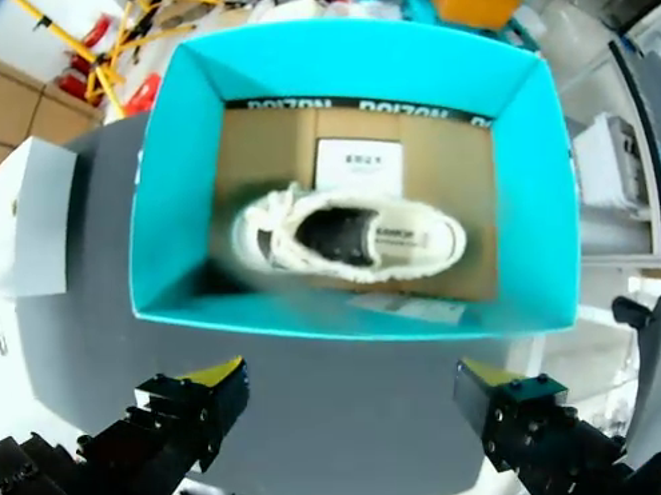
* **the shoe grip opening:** 8.5 centimetres
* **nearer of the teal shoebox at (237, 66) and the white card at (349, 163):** The teal shoebox
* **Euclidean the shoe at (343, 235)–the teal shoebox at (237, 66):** 24.1 centimetres
